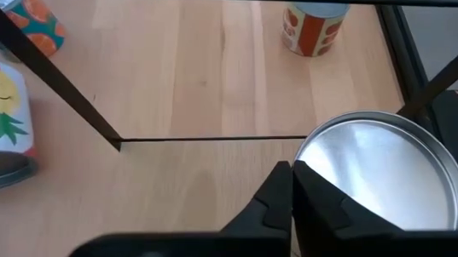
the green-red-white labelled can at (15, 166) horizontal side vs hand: Left
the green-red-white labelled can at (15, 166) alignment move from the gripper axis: Left 210 millimeters, then down 47 millimeters
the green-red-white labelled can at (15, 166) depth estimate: 218 millimeters
